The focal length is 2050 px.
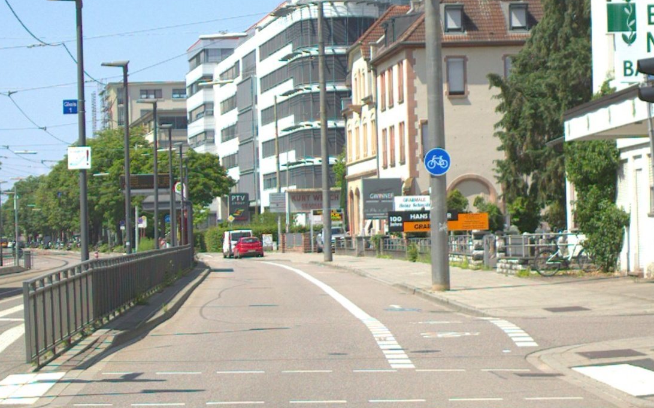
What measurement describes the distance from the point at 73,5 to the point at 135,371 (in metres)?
8.16

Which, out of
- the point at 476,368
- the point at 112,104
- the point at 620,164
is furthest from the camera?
the point at 620,164

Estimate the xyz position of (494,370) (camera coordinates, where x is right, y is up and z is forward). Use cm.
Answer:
(182, -180, 2234)

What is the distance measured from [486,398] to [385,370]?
3667 mm

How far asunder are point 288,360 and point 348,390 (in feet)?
13.6

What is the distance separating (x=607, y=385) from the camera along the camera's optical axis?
20312 millimetres

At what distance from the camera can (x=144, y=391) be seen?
1979 cm

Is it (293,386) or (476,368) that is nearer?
(293,386)

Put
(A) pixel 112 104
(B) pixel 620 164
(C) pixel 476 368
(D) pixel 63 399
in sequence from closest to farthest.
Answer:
(D) pixel 63 399
(C) pixel 476 368
(A) pixel 112 104
(B) pixel 620 164

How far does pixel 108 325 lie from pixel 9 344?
235 cm

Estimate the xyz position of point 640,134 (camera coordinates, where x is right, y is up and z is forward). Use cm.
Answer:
(634, 139, 4171)

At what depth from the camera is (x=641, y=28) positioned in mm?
41697

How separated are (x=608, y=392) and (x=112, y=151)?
36.7ft

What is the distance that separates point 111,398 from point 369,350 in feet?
22.9

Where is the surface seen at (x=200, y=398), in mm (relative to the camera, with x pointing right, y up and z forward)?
(-1181, -1801, 19093)

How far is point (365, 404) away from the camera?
60.0ft

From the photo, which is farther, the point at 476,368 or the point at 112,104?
the point at 112,104

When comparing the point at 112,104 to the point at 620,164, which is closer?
the point at 112,104

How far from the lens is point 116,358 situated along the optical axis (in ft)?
79.8

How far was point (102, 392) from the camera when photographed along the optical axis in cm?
1955

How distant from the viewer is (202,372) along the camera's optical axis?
2215 centimetres

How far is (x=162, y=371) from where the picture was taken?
2220cm

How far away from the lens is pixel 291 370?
22491 millimetres
